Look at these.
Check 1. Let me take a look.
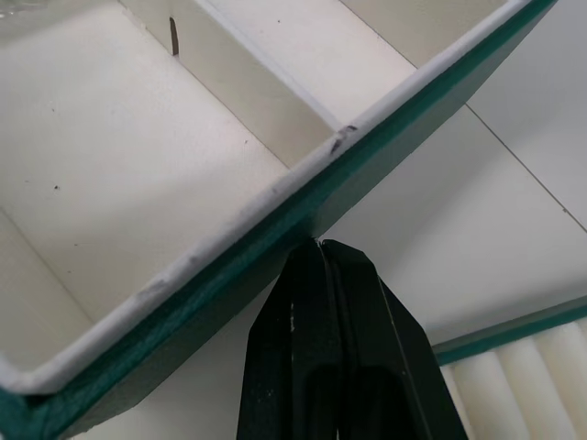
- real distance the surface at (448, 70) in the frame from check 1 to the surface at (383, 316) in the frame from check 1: 4.9 cm.
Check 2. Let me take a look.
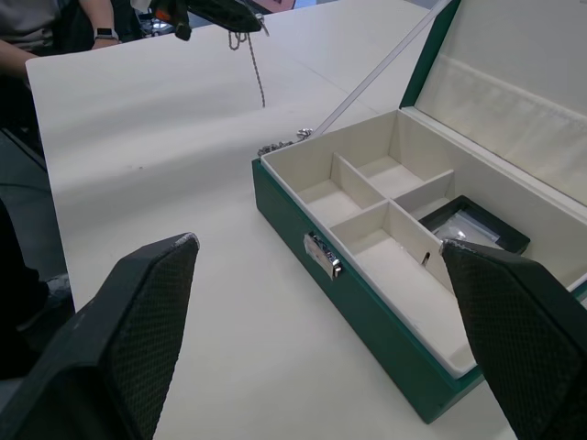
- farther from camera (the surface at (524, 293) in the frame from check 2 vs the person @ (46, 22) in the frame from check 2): The person @ (46, 22) in the frame from check 2.
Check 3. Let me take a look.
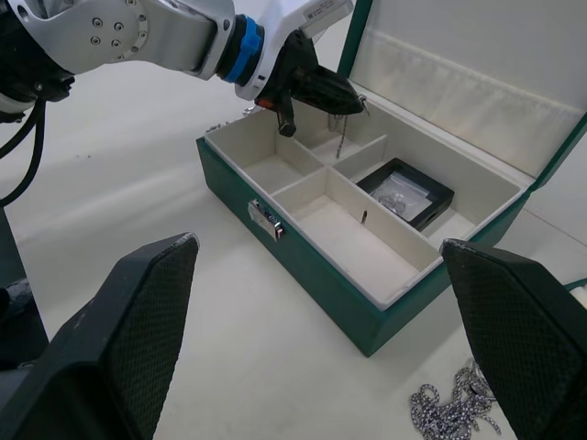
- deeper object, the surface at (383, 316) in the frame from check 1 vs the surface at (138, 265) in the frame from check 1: The surface at (138, 265) in the frame from check 1.
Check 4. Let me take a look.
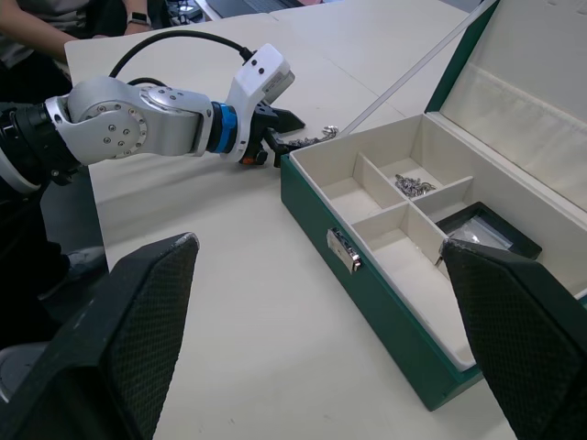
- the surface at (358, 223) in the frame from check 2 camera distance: 30.1 cm.
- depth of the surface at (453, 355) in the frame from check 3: 24.8 cm.
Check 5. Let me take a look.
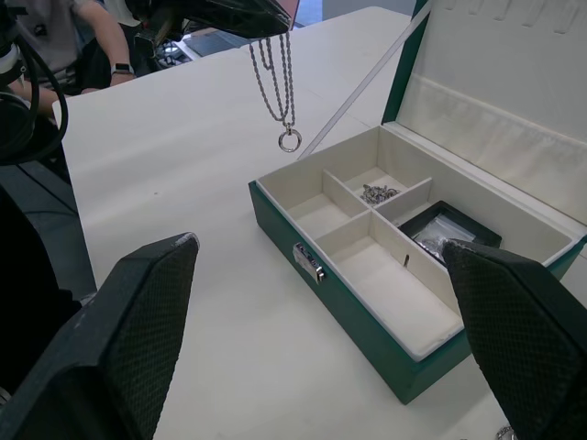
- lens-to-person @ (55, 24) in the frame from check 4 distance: 105.7 cm.
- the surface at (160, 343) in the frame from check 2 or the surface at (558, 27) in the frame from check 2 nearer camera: The surface at (160, 343) in the frame from check 2.
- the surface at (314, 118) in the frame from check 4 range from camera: 47.7 cm.
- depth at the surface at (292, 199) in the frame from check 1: 6.2 cm.
